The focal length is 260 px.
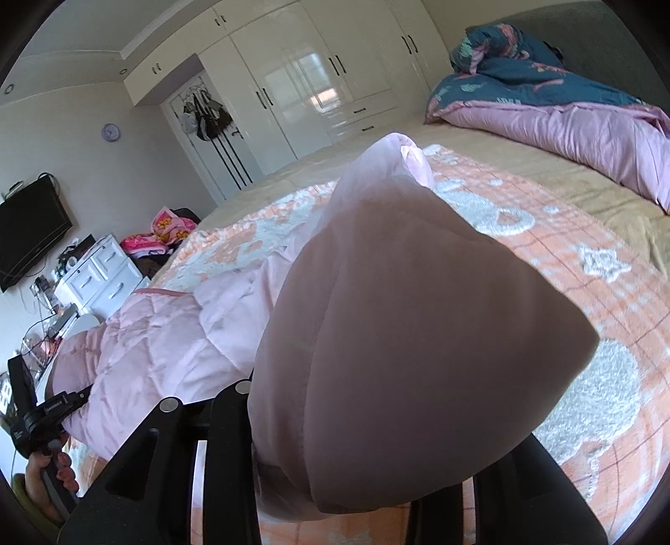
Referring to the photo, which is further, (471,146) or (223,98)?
(223,98)

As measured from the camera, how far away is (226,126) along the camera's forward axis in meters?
2.576

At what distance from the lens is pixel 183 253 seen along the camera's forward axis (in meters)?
0.781

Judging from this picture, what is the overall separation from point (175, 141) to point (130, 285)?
2.329 metres

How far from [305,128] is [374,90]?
0.809 m

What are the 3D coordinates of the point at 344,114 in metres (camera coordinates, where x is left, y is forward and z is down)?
(-0.103, 2.190, -1.593)

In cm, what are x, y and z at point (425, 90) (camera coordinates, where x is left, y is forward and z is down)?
(-92.8, 197.7, -186.2)

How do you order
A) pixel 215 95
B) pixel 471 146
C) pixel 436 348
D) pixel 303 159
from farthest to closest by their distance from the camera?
pixel 215 95 > pixel 303 159 > pixel 471 146 > pixel 436 348

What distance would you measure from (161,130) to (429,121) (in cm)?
314.2

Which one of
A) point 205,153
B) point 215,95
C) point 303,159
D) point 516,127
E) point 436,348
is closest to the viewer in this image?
point 436,348

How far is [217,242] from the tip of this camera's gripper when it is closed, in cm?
74.6

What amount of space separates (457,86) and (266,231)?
0.916 metres

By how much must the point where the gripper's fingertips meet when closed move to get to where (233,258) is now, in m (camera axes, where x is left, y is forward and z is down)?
(0.243, 0.455, -0.078)

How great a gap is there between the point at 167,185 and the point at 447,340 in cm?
315.0

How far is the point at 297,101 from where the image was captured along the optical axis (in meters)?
2.102

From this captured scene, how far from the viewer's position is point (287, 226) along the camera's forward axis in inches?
23.51

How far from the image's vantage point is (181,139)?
265.4cm

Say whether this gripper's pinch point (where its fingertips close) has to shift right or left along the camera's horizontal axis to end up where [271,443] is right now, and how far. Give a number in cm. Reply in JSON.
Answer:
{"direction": "left", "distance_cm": 1.9}

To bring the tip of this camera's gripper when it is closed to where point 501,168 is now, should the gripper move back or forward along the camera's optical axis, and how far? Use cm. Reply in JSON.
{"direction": "forward", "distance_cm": 26.7}

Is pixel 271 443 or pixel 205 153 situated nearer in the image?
pixel 271 443

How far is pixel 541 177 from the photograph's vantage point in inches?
12.33

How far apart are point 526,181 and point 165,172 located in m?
3.206

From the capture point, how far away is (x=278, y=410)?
0.066 meters

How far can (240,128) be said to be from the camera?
2.237 meters

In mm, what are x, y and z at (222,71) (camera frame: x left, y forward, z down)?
(1131, 1821, -2085)

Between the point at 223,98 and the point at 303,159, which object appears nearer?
the point at 303,159

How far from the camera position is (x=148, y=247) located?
1549mm
